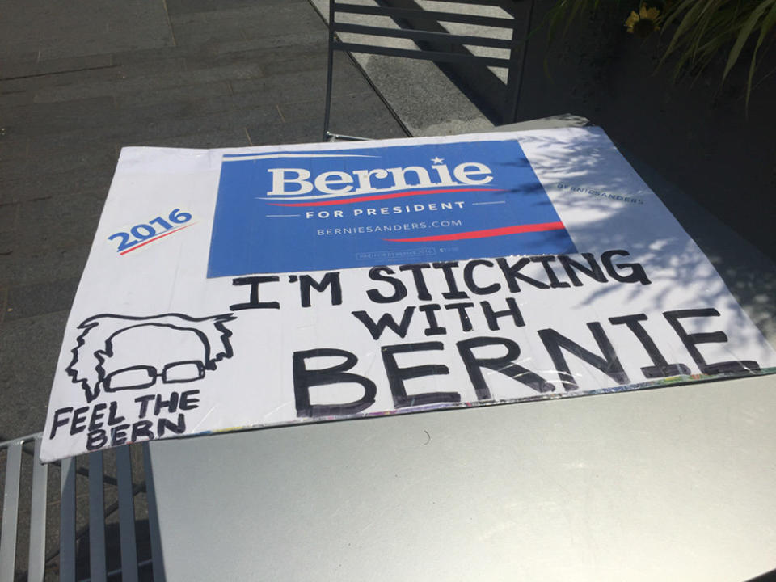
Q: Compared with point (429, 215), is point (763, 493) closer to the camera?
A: Yes.
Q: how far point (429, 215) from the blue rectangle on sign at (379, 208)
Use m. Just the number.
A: 0.06
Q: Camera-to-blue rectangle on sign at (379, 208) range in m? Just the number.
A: 1.23
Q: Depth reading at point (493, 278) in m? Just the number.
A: 1.11
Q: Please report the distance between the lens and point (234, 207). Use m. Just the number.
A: 1.23
